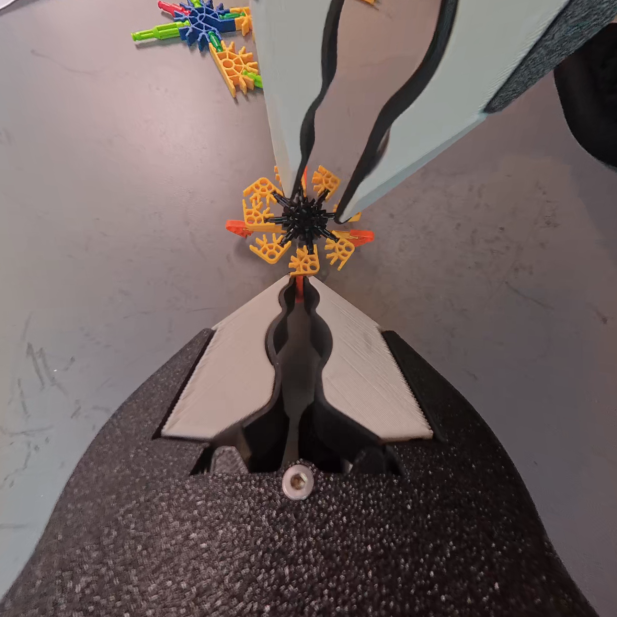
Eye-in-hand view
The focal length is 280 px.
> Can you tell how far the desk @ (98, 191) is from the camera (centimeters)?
15.0 centimeters
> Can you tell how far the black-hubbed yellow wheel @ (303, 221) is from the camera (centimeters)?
13.6 centimeters
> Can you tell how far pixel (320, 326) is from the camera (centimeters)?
10.2 centimeters
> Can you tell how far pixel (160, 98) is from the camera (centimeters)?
16.8 centimeters
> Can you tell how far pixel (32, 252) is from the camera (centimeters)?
13.8 centimeters
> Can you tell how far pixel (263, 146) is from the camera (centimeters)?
17.3 centimeters
